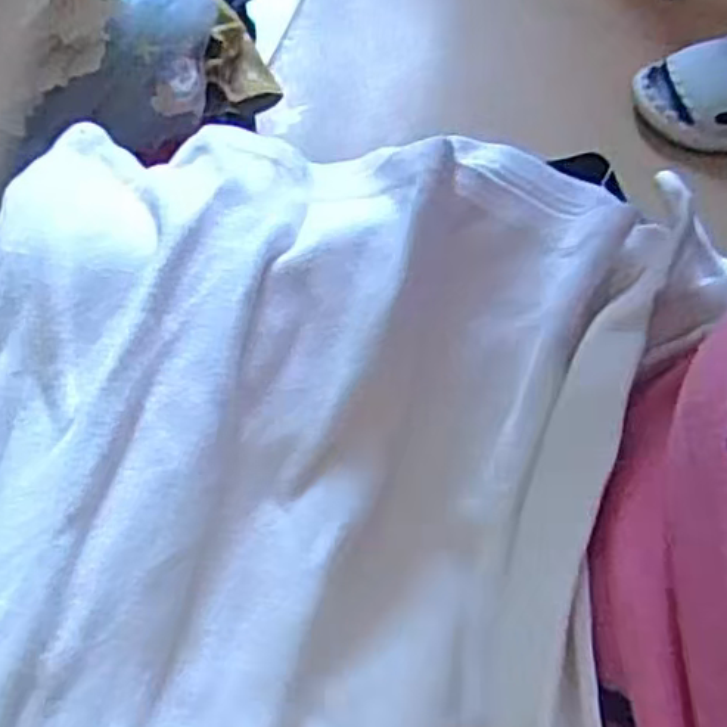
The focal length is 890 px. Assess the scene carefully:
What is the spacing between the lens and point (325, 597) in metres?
0.290

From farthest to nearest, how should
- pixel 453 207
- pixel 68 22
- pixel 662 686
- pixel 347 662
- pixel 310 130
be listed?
pixel 310 130
pixel 68 22
pixel 453 207
pixel 347 662
pixel 662 686

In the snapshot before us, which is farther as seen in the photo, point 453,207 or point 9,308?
point 453,207

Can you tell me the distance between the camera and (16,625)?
0.245m

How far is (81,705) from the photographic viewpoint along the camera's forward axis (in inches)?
9.67

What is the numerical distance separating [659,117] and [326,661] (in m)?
0.796

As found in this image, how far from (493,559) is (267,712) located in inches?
3.60

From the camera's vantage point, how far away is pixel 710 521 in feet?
0.718

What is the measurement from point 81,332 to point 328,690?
13.9 cm

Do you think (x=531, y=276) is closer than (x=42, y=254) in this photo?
No

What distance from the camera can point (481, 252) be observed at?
340mm

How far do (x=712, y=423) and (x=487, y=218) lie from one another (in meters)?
0.144

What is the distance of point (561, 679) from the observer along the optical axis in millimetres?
260

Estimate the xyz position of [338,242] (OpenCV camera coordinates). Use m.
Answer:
(-0.010, -0.044, 0.322)

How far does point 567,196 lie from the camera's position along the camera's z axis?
36.5 centimetres

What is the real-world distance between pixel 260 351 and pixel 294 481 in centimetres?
4.6

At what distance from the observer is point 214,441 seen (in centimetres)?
28.2

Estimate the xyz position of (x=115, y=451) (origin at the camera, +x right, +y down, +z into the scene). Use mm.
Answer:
(-77, 28, 270)

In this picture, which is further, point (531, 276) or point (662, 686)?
point (531, 276)

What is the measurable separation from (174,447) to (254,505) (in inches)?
1.37

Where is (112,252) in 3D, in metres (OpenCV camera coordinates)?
(-0.089, -0.039, 0.304)

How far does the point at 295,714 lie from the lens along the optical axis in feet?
0.892

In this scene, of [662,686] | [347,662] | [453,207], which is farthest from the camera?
[453,207]
